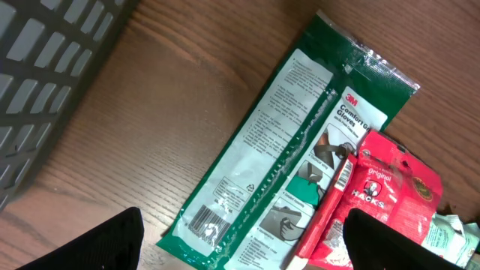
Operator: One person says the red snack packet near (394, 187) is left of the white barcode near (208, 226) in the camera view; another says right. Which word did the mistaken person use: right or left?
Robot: Left.
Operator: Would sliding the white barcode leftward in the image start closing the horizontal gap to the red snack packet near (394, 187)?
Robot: No.
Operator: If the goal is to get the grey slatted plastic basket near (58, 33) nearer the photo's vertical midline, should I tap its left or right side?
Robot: Left.
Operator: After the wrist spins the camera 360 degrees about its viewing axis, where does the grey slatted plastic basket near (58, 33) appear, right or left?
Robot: Left.
